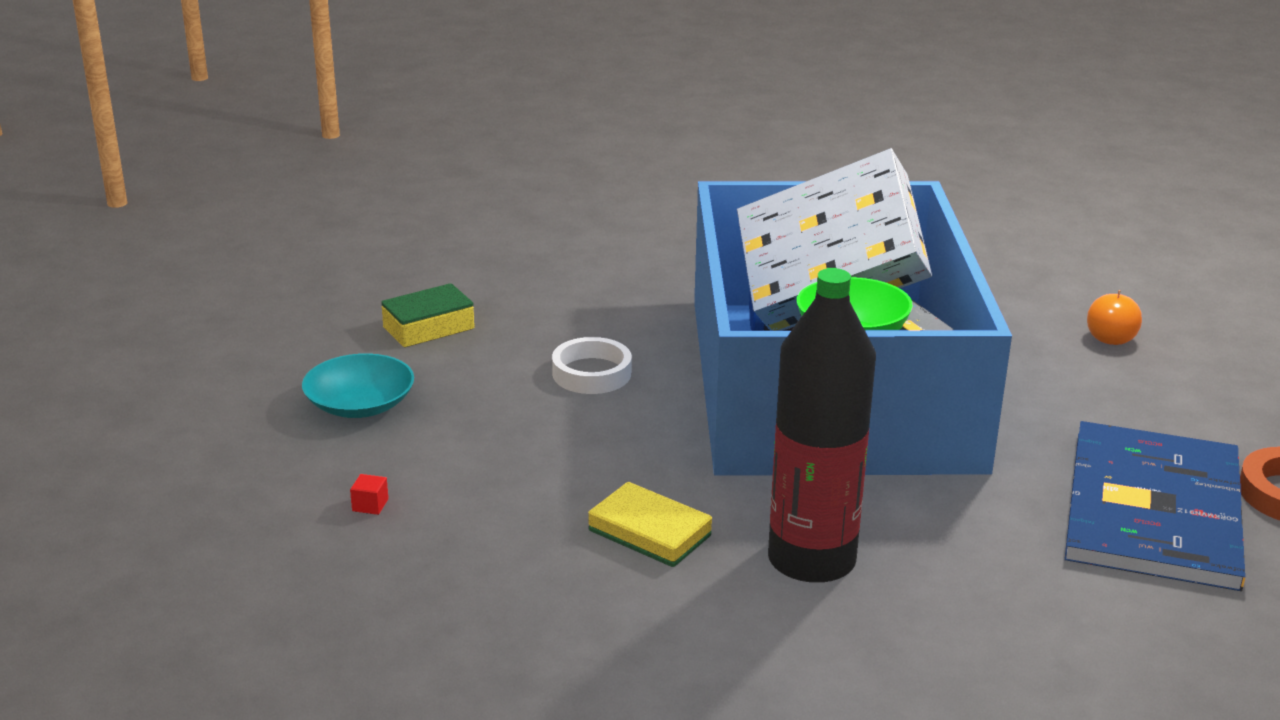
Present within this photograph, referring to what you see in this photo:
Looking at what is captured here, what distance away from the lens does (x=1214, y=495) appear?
1.640m

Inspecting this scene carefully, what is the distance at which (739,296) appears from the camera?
6.646 ft

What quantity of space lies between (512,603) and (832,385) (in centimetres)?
36.9

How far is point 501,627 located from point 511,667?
5.8 centimetres

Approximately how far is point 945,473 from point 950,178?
825mm

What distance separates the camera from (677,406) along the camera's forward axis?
1.818 meters

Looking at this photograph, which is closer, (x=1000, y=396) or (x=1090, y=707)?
(x=1090, y=707)

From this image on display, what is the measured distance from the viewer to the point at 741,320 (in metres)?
1.996

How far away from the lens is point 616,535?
158.2 centimetres

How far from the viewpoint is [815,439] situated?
1455mm

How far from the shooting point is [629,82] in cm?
276.7

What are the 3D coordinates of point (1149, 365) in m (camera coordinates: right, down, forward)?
(0.616, 0.007, 1.912)

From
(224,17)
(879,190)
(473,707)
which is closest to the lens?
(473,707)

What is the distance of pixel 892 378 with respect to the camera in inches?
64.56

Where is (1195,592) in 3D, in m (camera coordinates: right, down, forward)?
(0.537, 0.225, 1.527)

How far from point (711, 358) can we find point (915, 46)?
4.681 ft

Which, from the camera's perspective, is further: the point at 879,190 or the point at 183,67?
the point at 183,67
